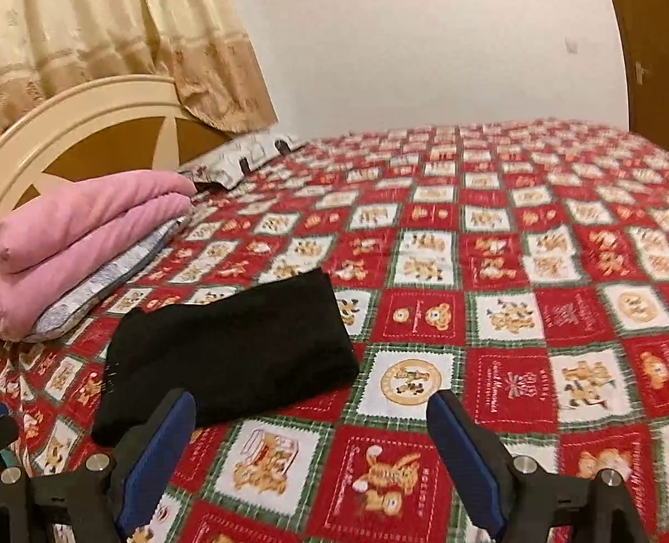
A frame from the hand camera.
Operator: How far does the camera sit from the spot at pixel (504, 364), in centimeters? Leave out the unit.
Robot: 27.2
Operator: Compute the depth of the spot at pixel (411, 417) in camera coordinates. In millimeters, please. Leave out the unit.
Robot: 246
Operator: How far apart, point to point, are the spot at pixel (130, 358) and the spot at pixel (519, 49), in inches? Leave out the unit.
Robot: 98.5
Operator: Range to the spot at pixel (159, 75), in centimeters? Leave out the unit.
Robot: 107.8
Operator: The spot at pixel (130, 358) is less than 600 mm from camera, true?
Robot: yes
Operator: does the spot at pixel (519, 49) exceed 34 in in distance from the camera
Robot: yes
